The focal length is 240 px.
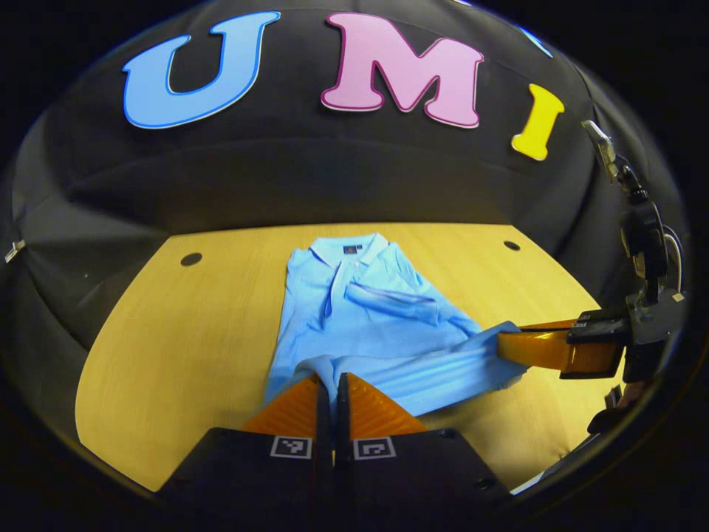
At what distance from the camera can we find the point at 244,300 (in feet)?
1.169

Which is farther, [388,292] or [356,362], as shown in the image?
[388,292]

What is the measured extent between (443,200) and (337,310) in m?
0.436

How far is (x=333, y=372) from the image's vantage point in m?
0.140

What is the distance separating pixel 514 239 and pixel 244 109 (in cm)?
79.8

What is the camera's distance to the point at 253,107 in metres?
0.304

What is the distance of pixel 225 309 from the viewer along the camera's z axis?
13.15 inches

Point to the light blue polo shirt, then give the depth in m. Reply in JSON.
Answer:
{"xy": [374, 325], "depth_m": 0.330}

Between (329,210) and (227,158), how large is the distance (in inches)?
10.94

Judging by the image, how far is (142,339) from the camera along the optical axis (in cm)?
25.0

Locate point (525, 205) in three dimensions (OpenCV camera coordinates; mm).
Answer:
(568, -229, 607)

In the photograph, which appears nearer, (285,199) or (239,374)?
(239,374)

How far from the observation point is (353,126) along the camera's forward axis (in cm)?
38.0

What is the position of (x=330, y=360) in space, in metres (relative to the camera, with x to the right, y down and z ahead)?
(-0.016, 0.074, 0.150)

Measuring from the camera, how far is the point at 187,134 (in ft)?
0.982

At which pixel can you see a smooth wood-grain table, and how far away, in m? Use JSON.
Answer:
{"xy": [174, 355], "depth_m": 0.247}

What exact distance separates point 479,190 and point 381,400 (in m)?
0.633

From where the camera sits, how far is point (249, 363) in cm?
26.3

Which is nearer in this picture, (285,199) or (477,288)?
(477,288)
